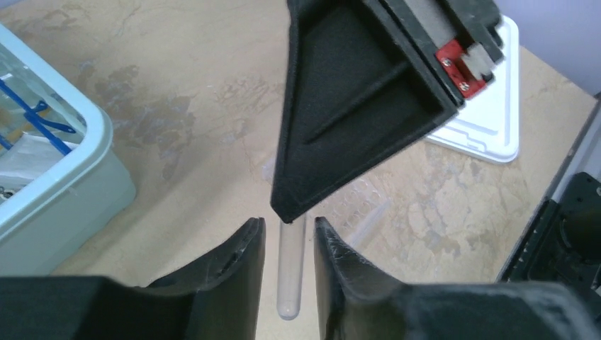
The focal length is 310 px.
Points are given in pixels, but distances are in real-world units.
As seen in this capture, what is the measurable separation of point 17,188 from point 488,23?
0.36m

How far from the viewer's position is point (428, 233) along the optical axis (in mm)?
374

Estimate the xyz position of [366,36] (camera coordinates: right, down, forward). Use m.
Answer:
(0.023, -0.050, 0.112)

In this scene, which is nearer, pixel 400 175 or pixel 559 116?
pixel 400 175

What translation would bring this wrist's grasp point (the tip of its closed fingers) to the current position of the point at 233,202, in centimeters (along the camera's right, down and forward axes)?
(-7.5, 1.0, 20.4)

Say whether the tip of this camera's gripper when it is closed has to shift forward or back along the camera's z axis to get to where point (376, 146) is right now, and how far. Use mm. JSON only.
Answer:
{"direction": "back", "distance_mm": 30}

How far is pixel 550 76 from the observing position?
20.09 inches

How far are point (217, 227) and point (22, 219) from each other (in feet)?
0.57

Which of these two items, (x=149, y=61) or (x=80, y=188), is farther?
(x=149, y=61)

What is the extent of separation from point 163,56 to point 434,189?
40.6 cm

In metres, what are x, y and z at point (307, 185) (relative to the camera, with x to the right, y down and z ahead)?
(0.001, 0.005, 0.129)

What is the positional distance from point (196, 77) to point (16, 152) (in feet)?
0.68

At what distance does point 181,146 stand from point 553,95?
577 mm

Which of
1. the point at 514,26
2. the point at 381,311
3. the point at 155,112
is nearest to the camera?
the point at 381,311

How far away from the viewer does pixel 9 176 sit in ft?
0.84

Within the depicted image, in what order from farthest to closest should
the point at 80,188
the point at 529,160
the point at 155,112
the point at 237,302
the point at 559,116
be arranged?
1. the point at 559,116
2. the point at 529,160
3. the point at 155,112
4. the point at 80,188
5. the point at 237,302

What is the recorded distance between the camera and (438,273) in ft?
1.17

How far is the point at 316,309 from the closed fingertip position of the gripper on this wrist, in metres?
0.21

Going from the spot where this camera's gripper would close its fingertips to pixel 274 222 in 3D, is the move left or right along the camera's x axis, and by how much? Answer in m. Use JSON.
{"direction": "left", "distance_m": 0.027}

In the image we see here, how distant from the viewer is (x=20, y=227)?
0.20 meters

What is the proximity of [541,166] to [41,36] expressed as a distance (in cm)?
71.0

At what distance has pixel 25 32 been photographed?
394 mm

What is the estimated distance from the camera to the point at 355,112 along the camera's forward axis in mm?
119

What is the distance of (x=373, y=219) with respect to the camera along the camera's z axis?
14.57 inches

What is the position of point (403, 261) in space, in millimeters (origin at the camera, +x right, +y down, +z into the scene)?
(116, 104, 356)

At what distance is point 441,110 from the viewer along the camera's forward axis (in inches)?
4.05
